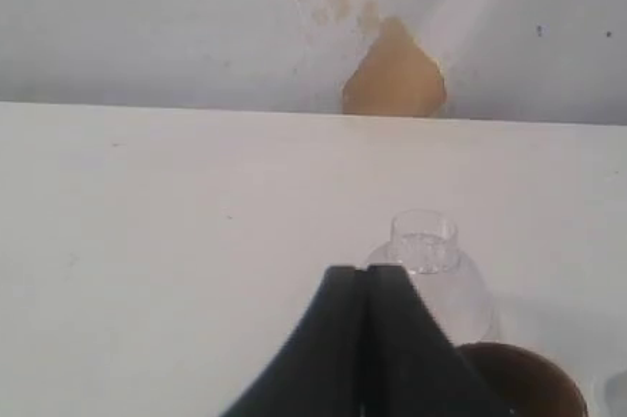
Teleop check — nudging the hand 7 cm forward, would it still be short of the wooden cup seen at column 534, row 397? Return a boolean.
True
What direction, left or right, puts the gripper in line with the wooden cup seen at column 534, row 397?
Right.
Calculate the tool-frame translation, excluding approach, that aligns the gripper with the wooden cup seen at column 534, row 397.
7.6 cm to the right and 14.7 cm down.
